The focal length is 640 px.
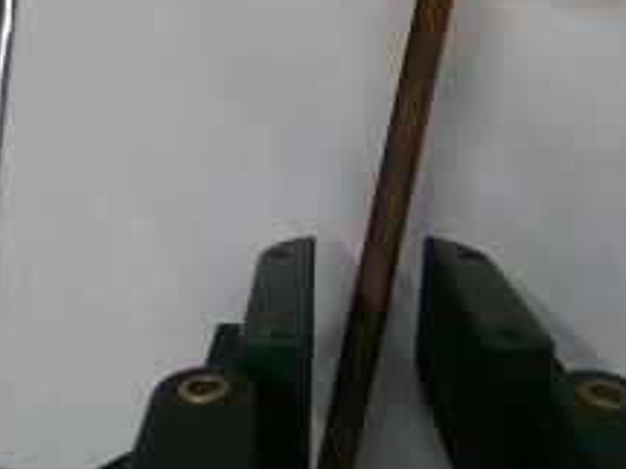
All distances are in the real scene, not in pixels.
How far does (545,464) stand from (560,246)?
2.19 inches

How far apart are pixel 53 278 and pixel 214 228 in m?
0.03

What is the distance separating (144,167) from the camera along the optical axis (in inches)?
4.97

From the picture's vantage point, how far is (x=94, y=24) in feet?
0.46

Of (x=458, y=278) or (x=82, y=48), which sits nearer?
(x=458, y=278)

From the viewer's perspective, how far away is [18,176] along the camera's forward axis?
12.9cm

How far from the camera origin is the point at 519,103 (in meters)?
0.12

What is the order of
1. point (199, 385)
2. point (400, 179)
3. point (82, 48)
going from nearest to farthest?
point (199, 385), point (400, 179), point (82, 48)

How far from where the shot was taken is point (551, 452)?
6.6cm

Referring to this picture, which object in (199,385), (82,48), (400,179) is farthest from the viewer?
(82,48)

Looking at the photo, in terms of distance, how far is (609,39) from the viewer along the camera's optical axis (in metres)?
0.13

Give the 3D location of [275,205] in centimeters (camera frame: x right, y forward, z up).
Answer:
(-0.7, 12.1, 0.6)

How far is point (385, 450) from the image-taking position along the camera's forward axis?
0.338 feet

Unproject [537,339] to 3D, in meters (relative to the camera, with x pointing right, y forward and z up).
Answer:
(0.024, 0.068, -0.011)

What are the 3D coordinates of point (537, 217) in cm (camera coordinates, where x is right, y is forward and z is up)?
(4.1, 11.6, 0.3)

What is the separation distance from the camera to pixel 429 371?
0.280 ft

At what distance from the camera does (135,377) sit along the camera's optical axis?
0.11 meters

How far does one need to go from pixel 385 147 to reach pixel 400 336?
4.2 cm

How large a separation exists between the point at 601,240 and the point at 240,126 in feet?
0.23

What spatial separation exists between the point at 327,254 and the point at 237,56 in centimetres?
5.0

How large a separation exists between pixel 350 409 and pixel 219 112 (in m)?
0.07

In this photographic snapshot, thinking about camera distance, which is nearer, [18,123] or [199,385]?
[199,385]

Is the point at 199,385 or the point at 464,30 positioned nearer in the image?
the point at 199,385
